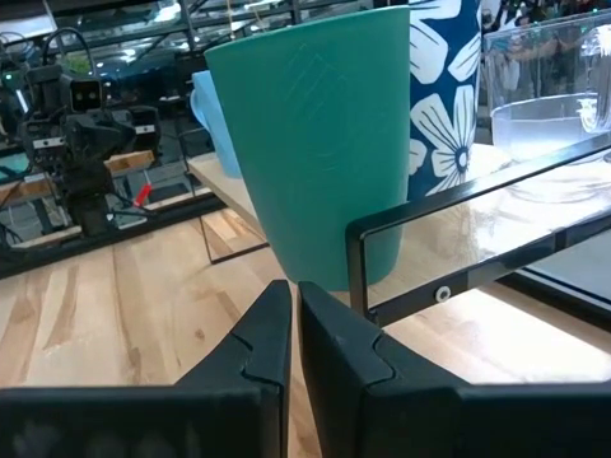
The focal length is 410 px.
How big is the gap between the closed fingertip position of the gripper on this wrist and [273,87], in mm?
71

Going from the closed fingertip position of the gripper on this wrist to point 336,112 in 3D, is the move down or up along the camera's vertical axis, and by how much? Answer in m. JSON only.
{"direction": "up", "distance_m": 0.058}

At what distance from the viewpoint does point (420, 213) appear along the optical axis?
0.513 feet

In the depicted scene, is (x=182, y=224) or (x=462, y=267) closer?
(x=462, y=267)

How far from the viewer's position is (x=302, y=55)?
13.1 centimetres

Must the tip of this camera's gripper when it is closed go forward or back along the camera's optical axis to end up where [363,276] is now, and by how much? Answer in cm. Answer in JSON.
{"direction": "forward", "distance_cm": 4.2}

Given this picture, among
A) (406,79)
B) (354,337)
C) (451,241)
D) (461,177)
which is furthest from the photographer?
(461,177)

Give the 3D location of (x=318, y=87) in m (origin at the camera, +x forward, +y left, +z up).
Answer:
(0.136, -0.004, 0.046)

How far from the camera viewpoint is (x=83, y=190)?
25.69 inches

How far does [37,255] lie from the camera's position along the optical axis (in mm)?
639

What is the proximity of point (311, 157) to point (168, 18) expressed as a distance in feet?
12.484

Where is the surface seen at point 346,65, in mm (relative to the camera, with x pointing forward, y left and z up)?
(135, -13, 53)

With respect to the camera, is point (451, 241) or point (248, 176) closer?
point (248, 176)

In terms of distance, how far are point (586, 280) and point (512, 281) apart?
65 millimetres

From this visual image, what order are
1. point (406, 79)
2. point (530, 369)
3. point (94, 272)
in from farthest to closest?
point (94, 272), point (530, 369), point (406, 79)

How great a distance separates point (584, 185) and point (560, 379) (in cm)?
15.1

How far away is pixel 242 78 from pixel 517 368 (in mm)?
296

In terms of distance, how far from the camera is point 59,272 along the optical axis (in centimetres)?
60.3

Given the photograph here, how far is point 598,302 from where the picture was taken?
0.331 metres

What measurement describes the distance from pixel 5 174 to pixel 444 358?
1.798 meters

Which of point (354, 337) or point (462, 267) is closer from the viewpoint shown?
point (354, 337)

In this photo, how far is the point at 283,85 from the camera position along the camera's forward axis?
135mm

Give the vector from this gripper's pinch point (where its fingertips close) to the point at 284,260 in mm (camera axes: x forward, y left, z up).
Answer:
(73, 9, 5)

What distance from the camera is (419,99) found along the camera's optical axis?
21.9 centimetres

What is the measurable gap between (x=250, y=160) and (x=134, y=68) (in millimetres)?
3655

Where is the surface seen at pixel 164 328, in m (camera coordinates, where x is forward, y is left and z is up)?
(0.425, 0.150, -0.106)

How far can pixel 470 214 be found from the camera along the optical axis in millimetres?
225
